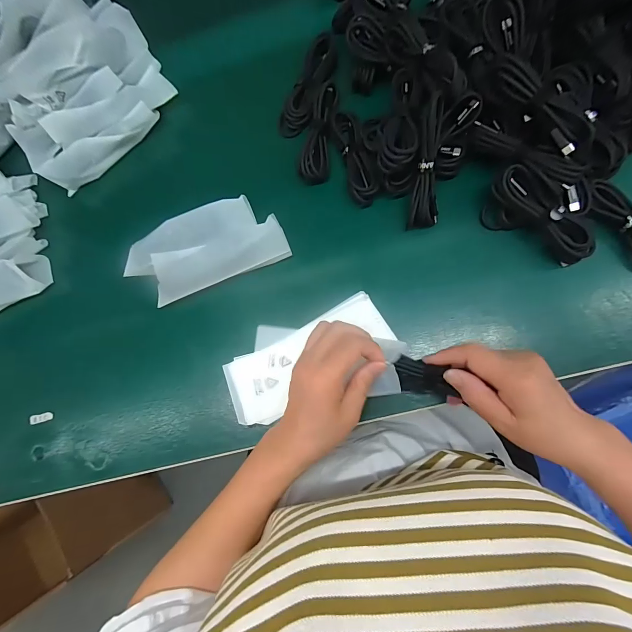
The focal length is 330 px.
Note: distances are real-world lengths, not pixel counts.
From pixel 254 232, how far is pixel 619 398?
2.946 ft

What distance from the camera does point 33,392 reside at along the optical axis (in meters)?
0.47

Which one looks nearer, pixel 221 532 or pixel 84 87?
pixel 221 532

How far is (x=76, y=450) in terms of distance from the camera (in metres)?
0.37

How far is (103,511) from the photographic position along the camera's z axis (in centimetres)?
77.0

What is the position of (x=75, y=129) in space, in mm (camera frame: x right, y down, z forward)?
(-294, -225, 412)

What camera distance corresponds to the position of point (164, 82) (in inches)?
16.29

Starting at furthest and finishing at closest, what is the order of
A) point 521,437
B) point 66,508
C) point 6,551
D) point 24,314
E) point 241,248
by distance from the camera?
point 6,551 > point 66,508 > point 24,314 > point 241,248 > point 521,437

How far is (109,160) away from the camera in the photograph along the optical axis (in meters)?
0.42

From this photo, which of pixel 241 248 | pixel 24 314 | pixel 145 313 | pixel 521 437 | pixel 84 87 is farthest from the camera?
pixel 145 313

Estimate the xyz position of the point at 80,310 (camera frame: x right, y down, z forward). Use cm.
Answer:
(-35.7, -0.6, 49.9)

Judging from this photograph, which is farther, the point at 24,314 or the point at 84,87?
the point at 24,314

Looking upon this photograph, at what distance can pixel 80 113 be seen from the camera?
0.41 meters

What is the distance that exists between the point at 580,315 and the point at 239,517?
372mm

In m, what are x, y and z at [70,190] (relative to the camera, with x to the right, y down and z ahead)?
(-0.315, -0.160, 0.430)

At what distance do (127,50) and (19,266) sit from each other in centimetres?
28.8

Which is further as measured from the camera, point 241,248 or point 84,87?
point 84,87

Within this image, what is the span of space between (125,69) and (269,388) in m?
0.42

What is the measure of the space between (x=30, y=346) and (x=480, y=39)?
2.161 feet

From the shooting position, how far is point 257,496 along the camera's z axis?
28.5cm

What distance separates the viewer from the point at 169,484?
1047 millimetres

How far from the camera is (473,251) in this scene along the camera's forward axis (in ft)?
1.18

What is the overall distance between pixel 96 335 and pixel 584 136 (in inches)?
25.32
